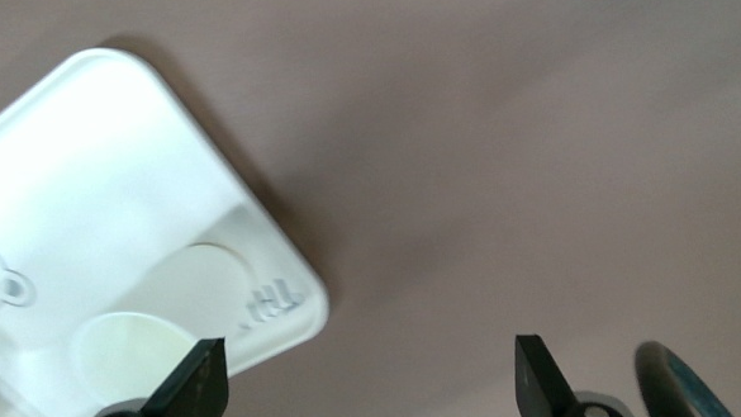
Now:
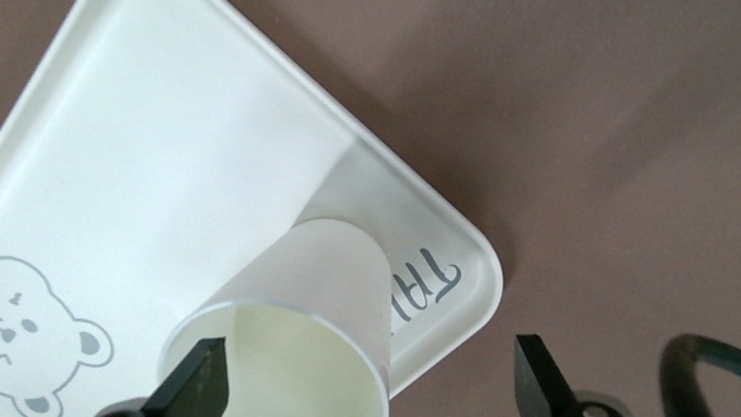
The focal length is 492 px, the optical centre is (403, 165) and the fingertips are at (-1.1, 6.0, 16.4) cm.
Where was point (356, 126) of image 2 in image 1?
[244, 192]
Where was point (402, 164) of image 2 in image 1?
[273, 223]
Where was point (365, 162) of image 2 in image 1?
[247, 215]
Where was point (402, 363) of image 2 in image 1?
[250, 349]
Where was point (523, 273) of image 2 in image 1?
[346, 308]
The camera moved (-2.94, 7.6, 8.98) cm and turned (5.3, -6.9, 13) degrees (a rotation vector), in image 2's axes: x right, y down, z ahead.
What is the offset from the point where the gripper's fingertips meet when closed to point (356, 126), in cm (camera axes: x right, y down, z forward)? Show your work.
Match in image 1: (244, 192)
Lens distortion: small
Corrected for the turn = (244, 192) rotated by (-5.3, 6.9, -13) degrees = (320, 264)
Disparity in y = 264 - 126 = 138 px
Pixels from centre = 264 - 165 = 99 px
Depth = (focal length · move down - pixels from centre · move ahead) / disparity = (492 · 7.6 - 99 · 8.98) / 138 = (3739.2 - 889.02) / 138 = 2850.18 / 138 = 20.7 cm
Right of the camera = (x - centre x) · depth / focal length = (356 - 403) · 20.7 / 492 = -2.0 cm
Down from the camera = (y - centre y) · depth / focal length = (126 - 165) · 20.7 / 492 = -1.6 cm
From the fingertips = (right, down, depth) - fingertips = (-2.0, -1.6, 20.7) - (-1.1, 6.0, 16.4) = (-0.9, -7.6, 4.3) cm
Would closing now pinch that exact spot? no
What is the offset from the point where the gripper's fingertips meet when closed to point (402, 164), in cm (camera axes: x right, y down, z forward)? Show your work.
Match in image 1: (273, 223)
Lens distortion: small
Corrected for the turn = (273, 223) rotated by (-5.3, 6.9, -13) degrees = (354, 289)
Disparity in y = 289 - 164 = 125 px
Pixels from centre = 289 - 165 = 124 px
Depth = (focal length · move down - pixels from centre · move ahead) / disparity = (492 · 7.6 - 124 · 8.98) / 125 = (3739.2 - 1113.52) / 125 = 2625.68 / 125 = 21.0 cm
Right of the camera = (x - centre x) · depth / focal length = (402 - 403) · 21.0 / 492 = 0.0 cm
Down from the camera = (y - centre y) · depth / focal length = (164 - 165) · 21.0 / 492 = 0.0 cm
From the fingertips = (right, down, depth) - fingertips = (0.0, 0.0, 21.0) - (-1.1, 6.0, 16.4) = (1.1, -6.0, 4.6) cm
Would closing now pinch that exact spot? no
